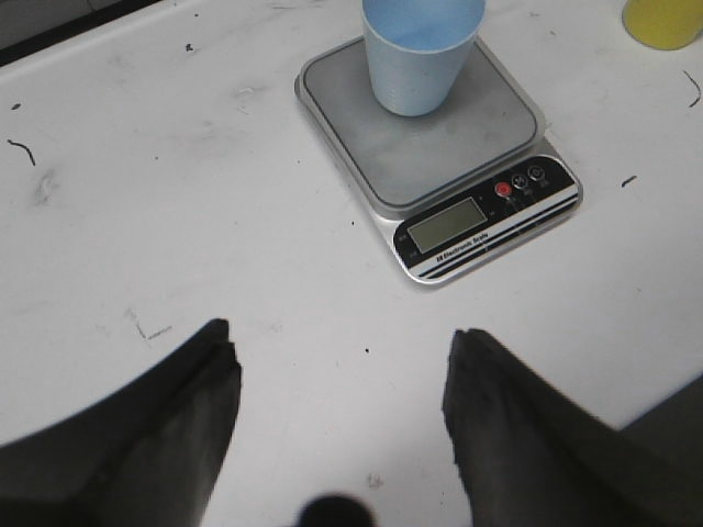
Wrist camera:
Question: camera to the spot at pixel (x=544, y=96) distance pls
Reply in plain English.
Answer: Close to 446 mm.

Question: Work out how far the spot at pixel (x=287, y=131) is from the camera's viewpoint. Reply in plain English.
Answer: Somewhere near 434 mm.

Question: How far is the spot at pixel (x=544, y=96) to the spot at pixel (x=529, y=393)? Reply in plain English.
Answer: Approximately 407 mm.

Question: Which is nearest the camera out of the spot at pixel (x=628, y=294) and the spot at pixel (x=529, y=393)? Reply in plain English.
Answer: The closer one is the spot at pixel (x=529, y=393).

Question: Looking at this photo, what's the depth of the spot at pixel (x=216, y=461)? Reply in plain English.
Answer: Somewhere near 108 mm.

Question: Is the spot at pixel (x=592, y=181) less than 800 mm out from the lens? Reply YES or NO.
Answer: YES.

Question: Along the viewing direction, how far away is the spot at pixel (x=403, y=349)? Reply in plain English.
Answer: 368 mm, roughly.

Question: how far is the spot at pixel (x=403, y=349) from the spot at pixel (x=628, y=294) in real life
Reply in plain English.
Answer: 164 mm or so.

